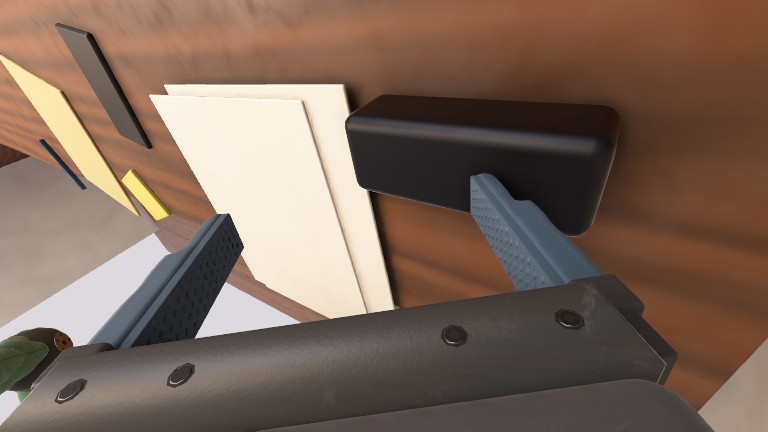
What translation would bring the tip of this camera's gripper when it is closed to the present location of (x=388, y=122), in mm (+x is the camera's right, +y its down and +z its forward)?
(17, -46, 12)

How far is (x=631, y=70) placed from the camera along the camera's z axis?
5.29 inches

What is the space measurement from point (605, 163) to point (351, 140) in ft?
0.395

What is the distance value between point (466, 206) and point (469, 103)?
0.053 meters

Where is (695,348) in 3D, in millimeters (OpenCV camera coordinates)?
(186, 79, 192)

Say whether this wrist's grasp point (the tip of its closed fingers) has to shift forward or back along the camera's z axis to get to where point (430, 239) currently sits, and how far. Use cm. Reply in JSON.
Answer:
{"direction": "forward", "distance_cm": 11.0}

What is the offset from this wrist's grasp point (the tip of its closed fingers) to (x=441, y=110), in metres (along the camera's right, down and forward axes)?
(0.044, -0.051, 0.010)

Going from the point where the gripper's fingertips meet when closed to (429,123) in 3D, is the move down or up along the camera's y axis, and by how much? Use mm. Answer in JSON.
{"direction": "up", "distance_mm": 42}

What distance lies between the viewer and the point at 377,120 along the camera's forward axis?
16.8 centimetres

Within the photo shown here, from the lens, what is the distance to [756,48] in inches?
4.45

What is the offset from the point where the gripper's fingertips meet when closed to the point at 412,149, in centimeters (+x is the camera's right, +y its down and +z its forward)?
(2.9, -3.2, 1.0)

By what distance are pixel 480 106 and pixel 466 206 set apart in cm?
5.0

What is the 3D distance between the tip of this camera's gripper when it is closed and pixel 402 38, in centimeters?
10.3

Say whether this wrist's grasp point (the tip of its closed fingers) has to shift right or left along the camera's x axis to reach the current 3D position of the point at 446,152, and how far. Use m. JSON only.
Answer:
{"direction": "right", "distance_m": 0.044}

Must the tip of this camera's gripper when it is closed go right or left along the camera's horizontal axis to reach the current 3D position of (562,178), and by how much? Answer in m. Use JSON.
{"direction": "right", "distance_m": 0.087}

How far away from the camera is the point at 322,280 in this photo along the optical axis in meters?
0.390

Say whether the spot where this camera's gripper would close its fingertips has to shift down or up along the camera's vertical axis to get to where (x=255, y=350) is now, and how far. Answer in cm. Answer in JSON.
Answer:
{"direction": "down", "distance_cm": 2.7}

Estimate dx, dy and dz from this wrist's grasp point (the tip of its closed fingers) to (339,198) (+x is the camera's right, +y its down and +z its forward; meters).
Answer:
(-0.024, -0.014, 0.128)

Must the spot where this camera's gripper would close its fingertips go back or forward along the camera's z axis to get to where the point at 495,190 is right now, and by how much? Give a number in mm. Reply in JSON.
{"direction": "back", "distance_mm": 23}

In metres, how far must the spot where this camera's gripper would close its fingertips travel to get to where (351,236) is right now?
0.155
